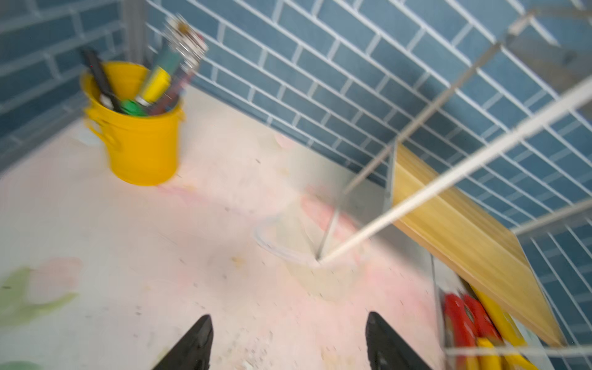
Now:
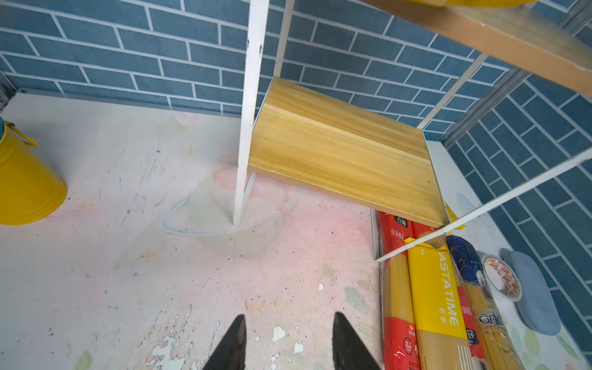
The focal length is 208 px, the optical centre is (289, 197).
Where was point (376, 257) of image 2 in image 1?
[442, 346]
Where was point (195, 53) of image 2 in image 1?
[316, 93]
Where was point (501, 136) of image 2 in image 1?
[559, 262]
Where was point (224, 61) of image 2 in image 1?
[336, 107]
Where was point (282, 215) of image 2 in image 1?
[357, 266]
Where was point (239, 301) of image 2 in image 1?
[316, 346]
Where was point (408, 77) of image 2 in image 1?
[485, 177]
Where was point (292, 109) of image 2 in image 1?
[414, 173]
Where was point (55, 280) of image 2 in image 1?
[152, 254]
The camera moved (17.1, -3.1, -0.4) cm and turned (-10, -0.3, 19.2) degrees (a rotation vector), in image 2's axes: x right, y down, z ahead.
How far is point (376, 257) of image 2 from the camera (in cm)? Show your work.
Match in image 1: (442, 346)
Lens distortion: small, but non-square pixels can throw off triangulation
Depth by eye ≈ 41.8 cm
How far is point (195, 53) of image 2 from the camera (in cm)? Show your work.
Match in image 1: (316, 93)
Lens distortion: small, but non-square pixels can throw off triangulation
Depth by eye ≈ 43.5 cm
